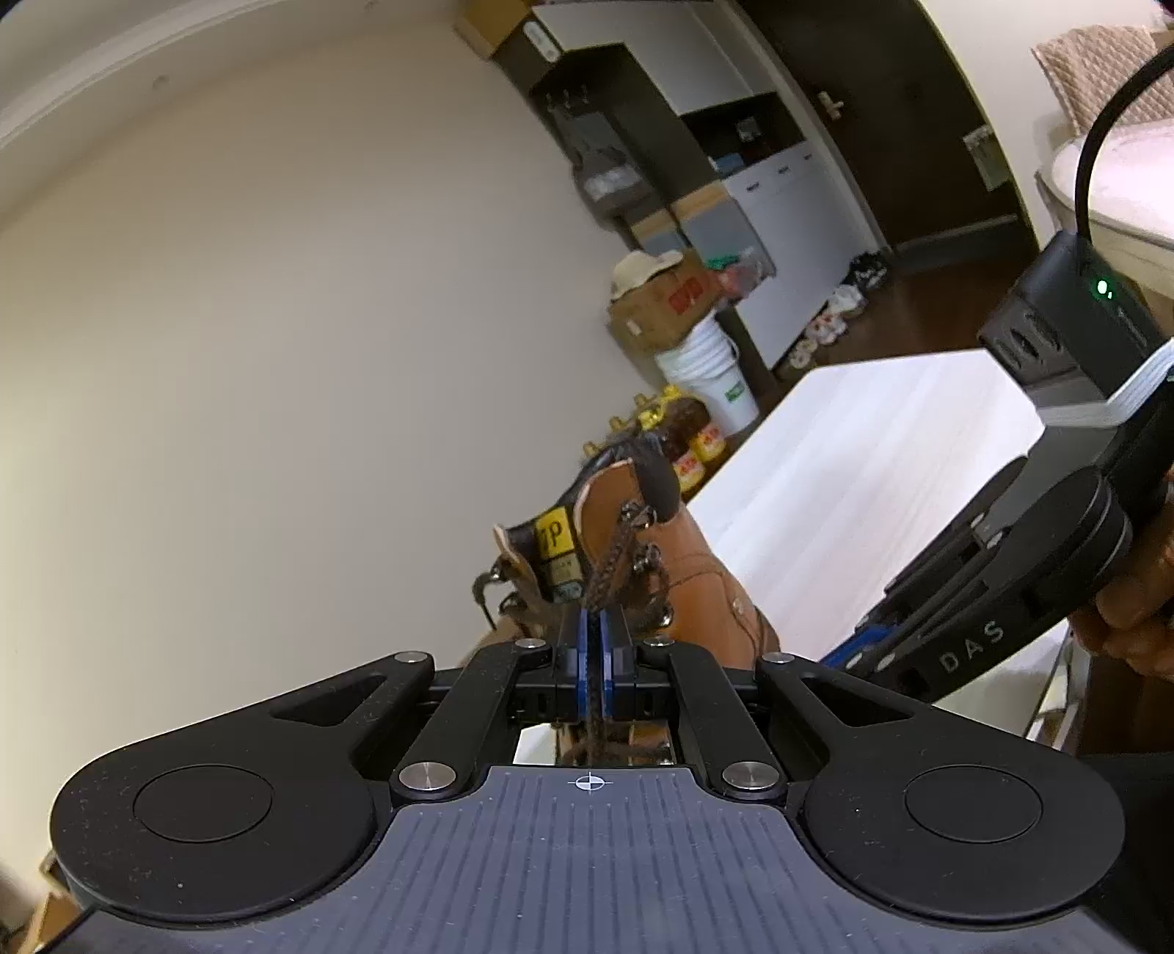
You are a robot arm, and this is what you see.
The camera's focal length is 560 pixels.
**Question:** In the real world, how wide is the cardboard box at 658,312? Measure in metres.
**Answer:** 0.26

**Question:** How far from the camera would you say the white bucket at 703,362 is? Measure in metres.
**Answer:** 2.21

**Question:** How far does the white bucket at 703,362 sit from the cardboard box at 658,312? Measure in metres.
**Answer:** 0.29

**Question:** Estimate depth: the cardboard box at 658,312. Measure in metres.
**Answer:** 2.09

